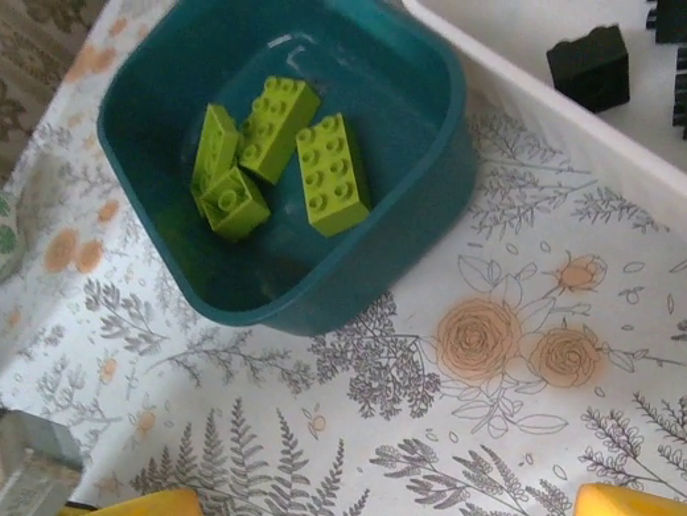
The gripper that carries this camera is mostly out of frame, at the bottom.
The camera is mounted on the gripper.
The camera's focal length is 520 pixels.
Input: How deep is the teal container near (353, 283) relative to the fingertips, in the gripper's pointing direction in centimetres? Round it. Reply in plain English.
Output: Something like 15 centimetres.
Input: Left or right: where is the teal container near (353, 283) relative to the jaws? Reply in plain English.
Output: Hmm, left.
